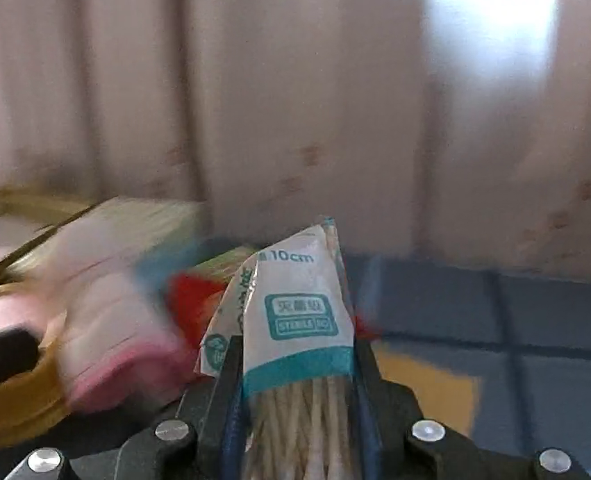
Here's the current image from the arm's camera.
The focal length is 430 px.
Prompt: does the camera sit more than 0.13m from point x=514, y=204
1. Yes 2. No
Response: 1.

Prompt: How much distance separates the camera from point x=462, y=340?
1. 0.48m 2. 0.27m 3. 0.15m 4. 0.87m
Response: 2.

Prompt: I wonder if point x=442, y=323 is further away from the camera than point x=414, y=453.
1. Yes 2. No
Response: 1.

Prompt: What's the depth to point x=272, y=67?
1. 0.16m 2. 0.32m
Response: 2.

